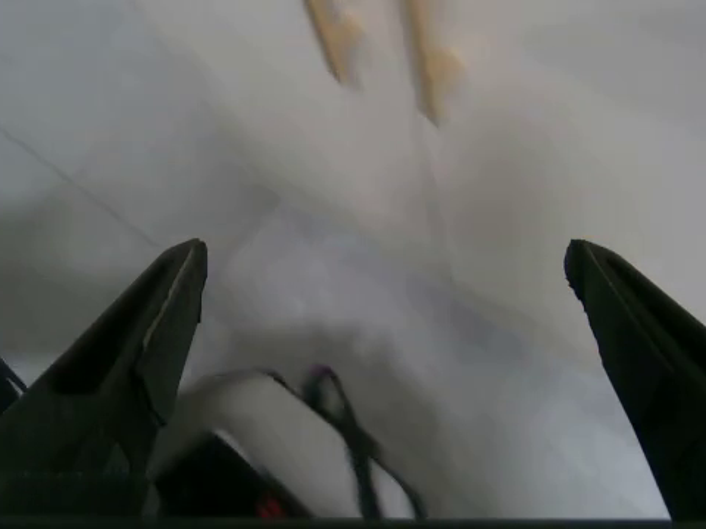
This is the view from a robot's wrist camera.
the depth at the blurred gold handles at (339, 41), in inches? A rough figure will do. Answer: 13 in.
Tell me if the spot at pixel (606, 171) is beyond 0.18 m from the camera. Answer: Yes.
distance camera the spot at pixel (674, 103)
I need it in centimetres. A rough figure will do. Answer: 20 cm.
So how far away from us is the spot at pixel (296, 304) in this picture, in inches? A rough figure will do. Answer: 37 in.
